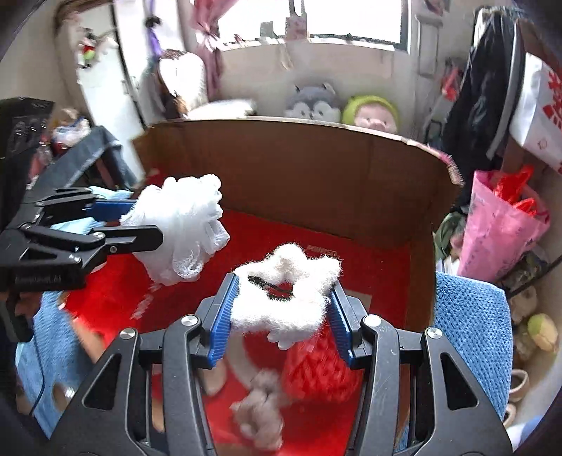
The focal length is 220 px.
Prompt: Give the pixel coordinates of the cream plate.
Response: not in view

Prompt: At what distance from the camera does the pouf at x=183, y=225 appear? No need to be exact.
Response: 5 inches

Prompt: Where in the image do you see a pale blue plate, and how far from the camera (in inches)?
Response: not in frame

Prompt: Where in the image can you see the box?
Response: x=299, y=175

